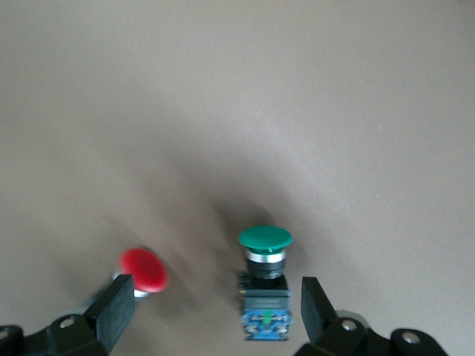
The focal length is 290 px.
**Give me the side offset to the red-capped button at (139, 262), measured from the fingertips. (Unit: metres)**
0.062 metres to the left.

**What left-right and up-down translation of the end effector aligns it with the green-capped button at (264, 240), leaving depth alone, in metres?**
0.028 metres to the right, 0.014 metres up.

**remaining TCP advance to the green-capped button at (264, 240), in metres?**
0.034 metres.

